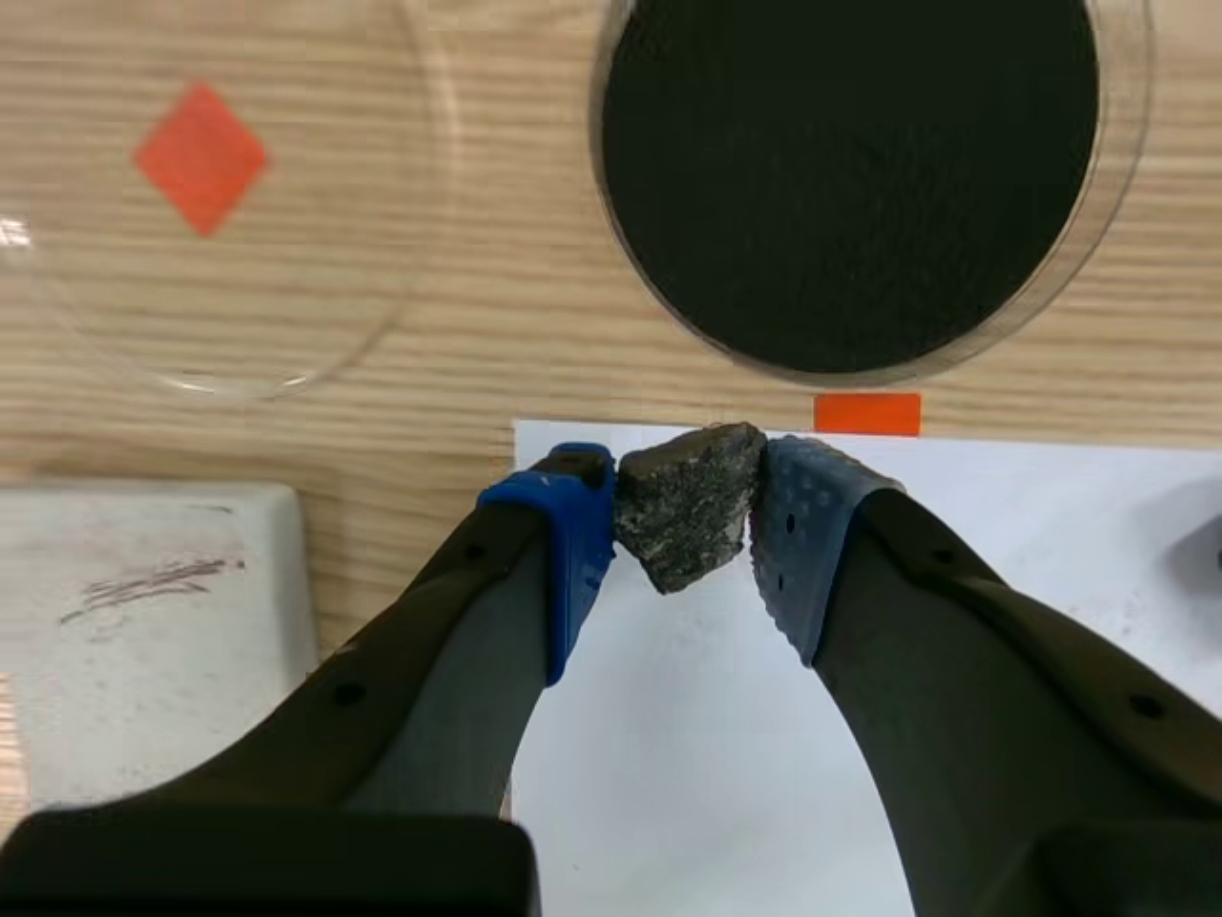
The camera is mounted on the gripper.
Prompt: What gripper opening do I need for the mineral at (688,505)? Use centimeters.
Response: Just about 2.9 cm.

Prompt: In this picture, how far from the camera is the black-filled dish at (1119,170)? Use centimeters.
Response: Somewhere near 13.1 cm.

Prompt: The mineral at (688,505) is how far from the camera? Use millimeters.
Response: About 140 mm.

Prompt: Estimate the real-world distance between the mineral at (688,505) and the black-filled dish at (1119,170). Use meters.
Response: ~0.096 m

